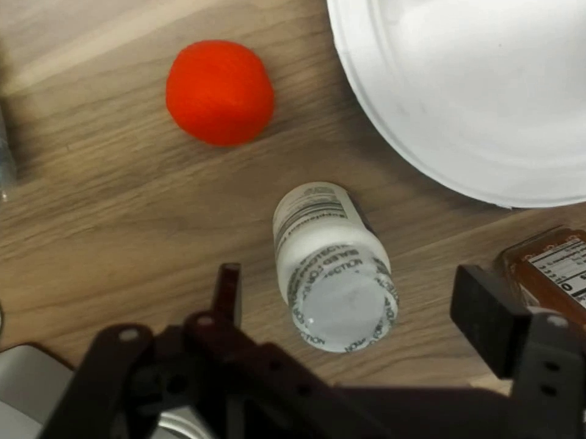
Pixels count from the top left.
The spot at (392, 403) further away than the spot at (157, 44)? Return JSON.
Answer:
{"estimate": false}
What's the as-the-crow-flies distance from the spot at (300, 278) to the spot at (392, 403) in cm? Return JSON.
Answer:
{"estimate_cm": 7.5}
Taking the spot at (300, 278) as the reference, how far behind it is the spot at (363, 116) in depth in cm? Return JSON.
Answer:
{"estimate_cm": 5.6}
Of the spot at (256, 361) and the spot at (156, 136), is the latter farther from the camera? Return JSON.
Answer:
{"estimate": true}
I want to know how far the spot at (226, 208) is from the camera. Answer in cm. Return JSON.
Answer:
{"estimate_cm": 23.1}
